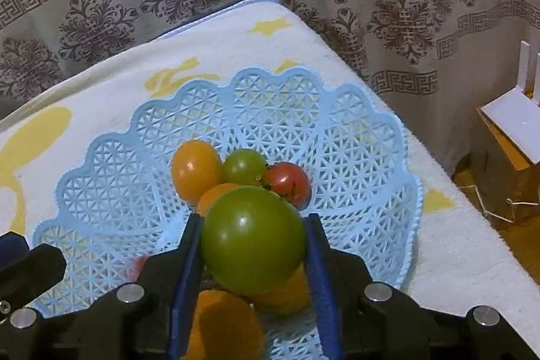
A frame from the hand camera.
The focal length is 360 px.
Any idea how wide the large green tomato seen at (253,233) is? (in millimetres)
~33 millimetres

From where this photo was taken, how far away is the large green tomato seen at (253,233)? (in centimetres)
~10.2 centimetres

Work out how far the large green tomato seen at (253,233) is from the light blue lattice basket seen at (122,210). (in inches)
~6.4 inches

